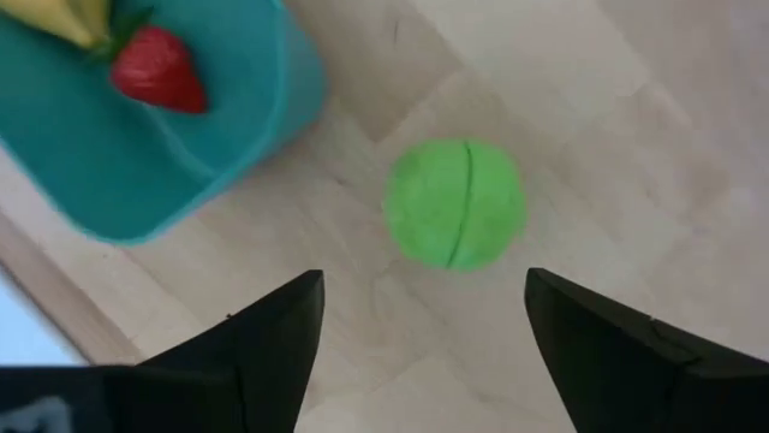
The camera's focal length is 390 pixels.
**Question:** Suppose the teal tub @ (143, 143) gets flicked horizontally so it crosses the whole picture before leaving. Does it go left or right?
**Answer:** Right.

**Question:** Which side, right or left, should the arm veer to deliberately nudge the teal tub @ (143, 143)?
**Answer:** Left.

